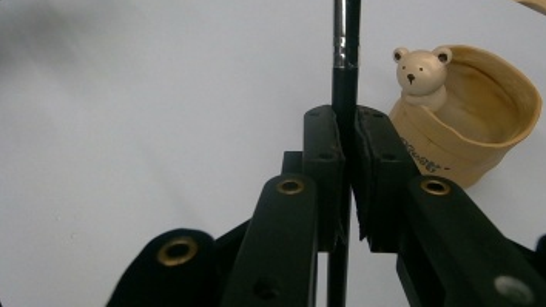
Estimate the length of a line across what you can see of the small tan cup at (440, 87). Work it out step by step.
Real size ≈ 8.3 cm
Edges: (405, 48), (503, 156)
Size in the image = √((503 - 405)² + (156 - 48)²) = 146 px
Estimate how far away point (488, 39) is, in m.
0.322
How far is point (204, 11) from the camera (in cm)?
36.5
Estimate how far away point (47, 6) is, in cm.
38.0
